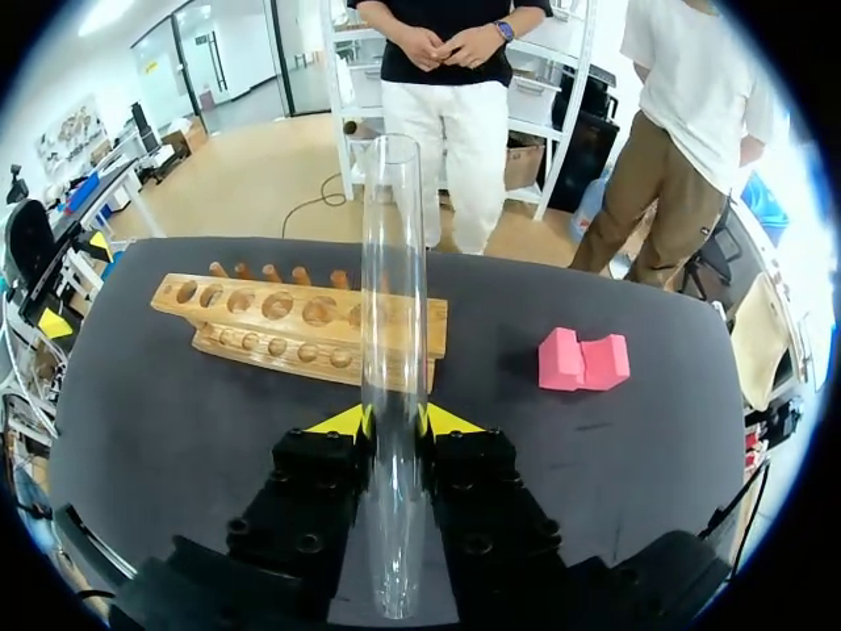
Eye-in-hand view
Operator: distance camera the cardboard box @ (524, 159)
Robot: 1.206 m
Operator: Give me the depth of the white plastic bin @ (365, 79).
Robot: 0.920 m
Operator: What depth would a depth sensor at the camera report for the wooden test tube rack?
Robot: 0.152 m
